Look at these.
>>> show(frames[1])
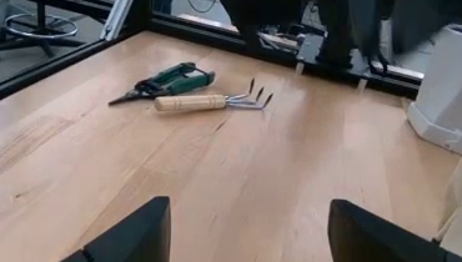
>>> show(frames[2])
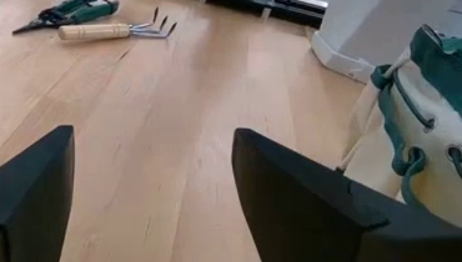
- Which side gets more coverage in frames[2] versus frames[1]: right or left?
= right
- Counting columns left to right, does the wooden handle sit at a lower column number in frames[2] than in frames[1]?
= yes
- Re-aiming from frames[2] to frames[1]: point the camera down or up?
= up
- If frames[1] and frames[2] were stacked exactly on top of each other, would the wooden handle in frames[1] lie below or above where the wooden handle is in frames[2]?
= below
